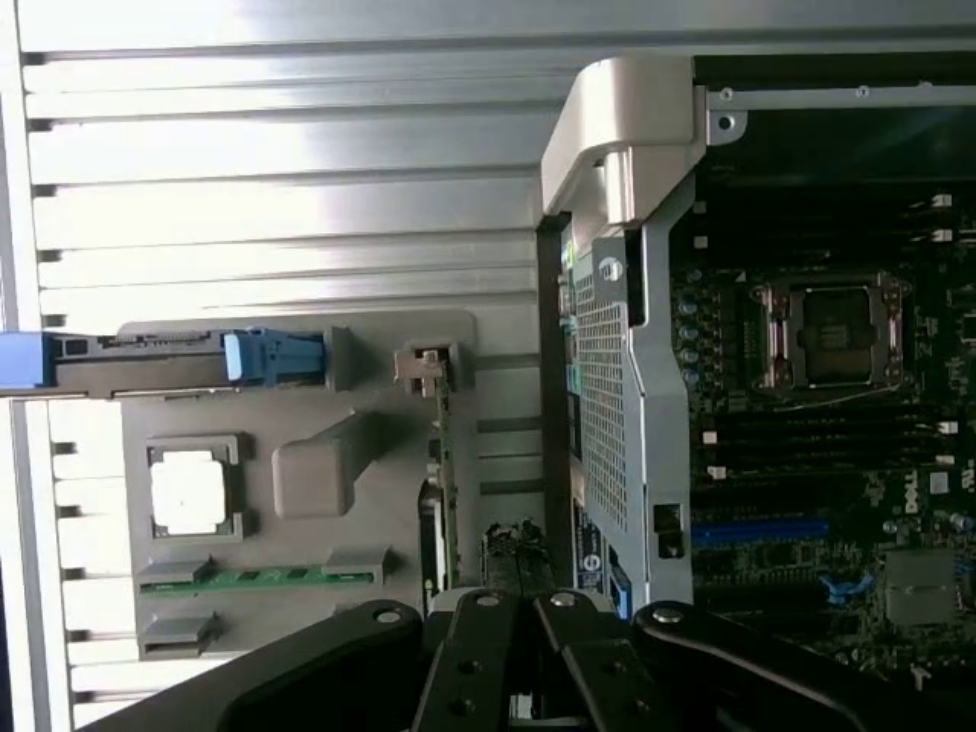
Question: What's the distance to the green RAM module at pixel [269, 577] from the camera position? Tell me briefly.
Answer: About 14.0 inches.

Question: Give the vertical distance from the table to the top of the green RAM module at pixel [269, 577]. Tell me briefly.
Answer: It reaches 1.2 inches.

